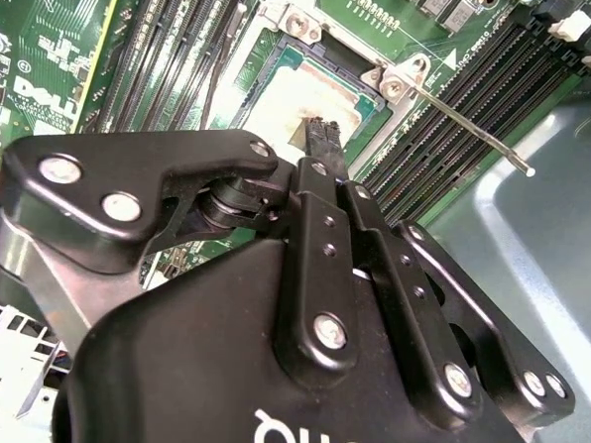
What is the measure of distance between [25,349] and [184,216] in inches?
8.18

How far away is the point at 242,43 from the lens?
152 mm

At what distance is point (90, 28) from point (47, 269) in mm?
124

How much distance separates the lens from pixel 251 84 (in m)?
0.162

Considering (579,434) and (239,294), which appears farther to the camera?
(579,434)

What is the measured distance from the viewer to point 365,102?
16.3 cm

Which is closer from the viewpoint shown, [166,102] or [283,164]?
[283,164]

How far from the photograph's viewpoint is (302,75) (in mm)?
155

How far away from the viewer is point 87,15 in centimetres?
14.7

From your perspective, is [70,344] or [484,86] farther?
[484,86]

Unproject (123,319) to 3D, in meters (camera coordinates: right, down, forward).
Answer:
(-0.026, 0.015, 0.059)

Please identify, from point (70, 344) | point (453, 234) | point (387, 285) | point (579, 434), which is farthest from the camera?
point (453, 234)

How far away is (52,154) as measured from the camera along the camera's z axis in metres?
0.071

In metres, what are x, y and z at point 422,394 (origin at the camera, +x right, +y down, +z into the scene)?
(0.023, 0.032, 0.072)

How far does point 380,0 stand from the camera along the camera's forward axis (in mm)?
144

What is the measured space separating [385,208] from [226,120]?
0.297 ft

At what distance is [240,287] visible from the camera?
0.248ft

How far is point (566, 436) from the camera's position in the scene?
0.118 metres

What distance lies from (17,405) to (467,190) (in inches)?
10.64

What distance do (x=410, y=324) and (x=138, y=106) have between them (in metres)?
0.143

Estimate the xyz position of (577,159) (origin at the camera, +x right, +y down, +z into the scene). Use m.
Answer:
(0.113, -0.025, 0.158)

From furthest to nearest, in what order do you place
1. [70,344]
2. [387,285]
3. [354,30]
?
[354,30]
[387,285]
[70,344]

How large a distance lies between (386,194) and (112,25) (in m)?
0.136
